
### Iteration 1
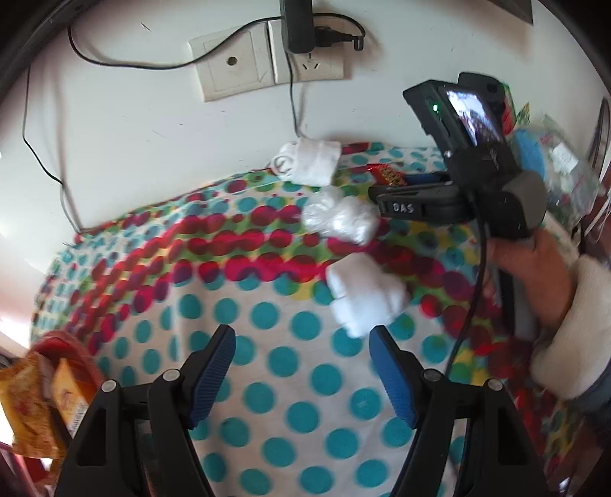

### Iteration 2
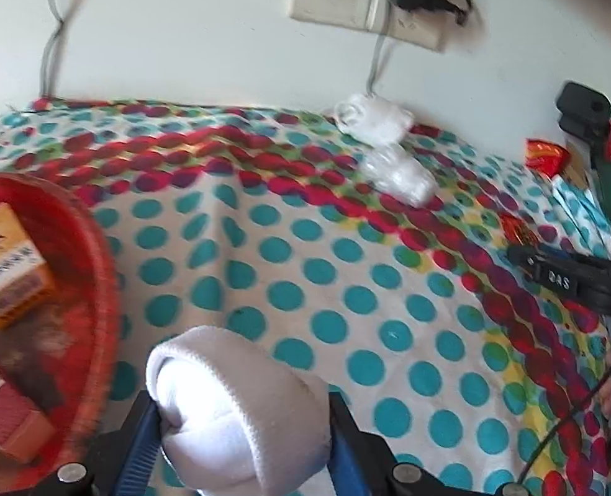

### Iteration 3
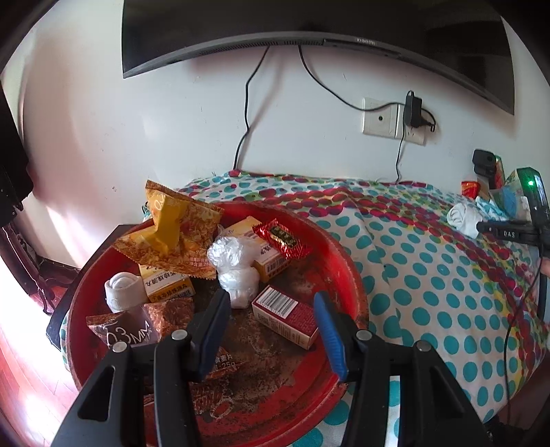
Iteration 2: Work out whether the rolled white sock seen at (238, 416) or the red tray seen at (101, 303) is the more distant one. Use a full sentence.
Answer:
Of the rolled white sock seen at (238, 416) and the red tray seen at (101, 303), the one farther from the camera is the red tray.
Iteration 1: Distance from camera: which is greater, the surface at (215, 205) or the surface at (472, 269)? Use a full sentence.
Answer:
Of the surface at (215, 205) and the surface at (472, 269), the one farther from the camera is the surface at (215, 205).
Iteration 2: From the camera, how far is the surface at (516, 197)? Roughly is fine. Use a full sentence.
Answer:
The range from the camera to the surface at (516, 197) is 42 cm.
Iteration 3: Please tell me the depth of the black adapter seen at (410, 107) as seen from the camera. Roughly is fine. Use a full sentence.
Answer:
The distance between the lens and the black adapter seen at (410, 107) is 31 cm.
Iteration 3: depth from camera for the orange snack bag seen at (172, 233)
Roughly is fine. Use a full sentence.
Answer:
The picture puts the orange snack bag seen at (172, 233) at a depth of 20 cm.
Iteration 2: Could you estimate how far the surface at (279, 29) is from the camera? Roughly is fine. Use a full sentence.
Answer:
From the look of it, the surface at (279, 29) is 37 cm from the camera.
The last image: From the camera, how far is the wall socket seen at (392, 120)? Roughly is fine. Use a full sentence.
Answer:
The depth of the wall socket seen at (392, 120) is 37 cm.
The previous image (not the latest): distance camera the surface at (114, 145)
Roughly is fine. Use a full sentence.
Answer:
The depth of the surface at (114, 145) is 34 cm.
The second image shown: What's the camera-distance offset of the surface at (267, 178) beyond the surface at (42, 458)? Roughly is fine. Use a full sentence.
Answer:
Along the viewing axis, the surface at (267, 178) lies beyond the surface at (42, 458) by 20 cm.
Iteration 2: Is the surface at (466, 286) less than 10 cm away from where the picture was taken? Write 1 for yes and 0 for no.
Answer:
0
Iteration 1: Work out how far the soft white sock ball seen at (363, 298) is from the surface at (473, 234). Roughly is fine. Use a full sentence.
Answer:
The distance from the soft white sock ball seen at (363, 298) to the surface at (473, 234) is 18 cm.
